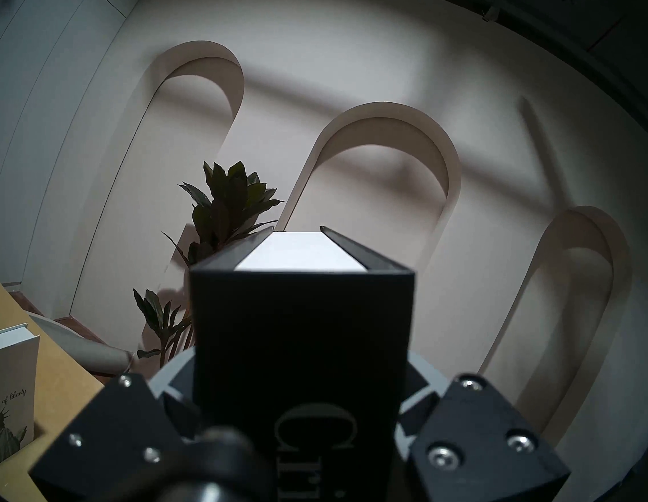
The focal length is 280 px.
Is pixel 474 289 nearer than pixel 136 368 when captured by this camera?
Yes

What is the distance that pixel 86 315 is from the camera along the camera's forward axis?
1786 mm

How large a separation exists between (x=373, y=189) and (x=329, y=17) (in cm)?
105.2

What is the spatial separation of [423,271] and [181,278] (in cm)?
133.8

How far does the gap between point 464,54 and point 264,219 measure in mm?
1455

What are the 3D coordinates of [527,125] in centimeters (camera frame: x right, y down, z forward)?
(111.2, -67.6, 138.0)

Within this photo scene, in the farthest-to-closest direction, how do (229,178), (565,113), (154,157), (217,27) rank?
(154,157) → (217,27) → (565,113) → (229,178)

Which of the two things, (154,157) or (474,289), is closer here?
(474,289)

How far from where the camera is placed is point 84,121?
156.8 centimetres

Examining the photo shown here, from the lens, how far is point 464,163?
1407 millimetres

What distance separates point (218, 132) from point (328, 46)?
843 mm

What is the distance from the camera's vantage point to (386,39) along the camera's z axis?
56.74 inches

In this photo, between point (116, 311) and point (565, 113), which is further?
point (116, 311)

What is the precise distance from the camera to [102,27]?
1392mm

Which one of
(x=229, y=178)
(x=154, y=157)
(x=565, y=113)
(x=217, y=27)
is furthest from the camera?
(x=154, y=157)

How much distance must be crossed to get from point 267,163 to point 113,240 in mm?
1272

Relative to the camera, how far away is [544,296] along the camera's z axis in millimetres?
1547

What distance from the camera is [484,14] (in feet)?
4.509

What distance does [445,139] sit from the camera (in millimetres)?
1458

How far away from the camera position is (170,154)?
1725 mm

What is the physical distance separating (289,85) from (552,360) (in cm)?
226.4

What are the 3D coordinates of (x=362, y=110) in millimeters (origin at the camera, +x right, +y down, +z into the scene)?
(218, -783, 1513)

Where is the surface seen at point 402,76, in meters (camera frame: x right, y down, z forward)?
(0.435, -0.942, 1.434)
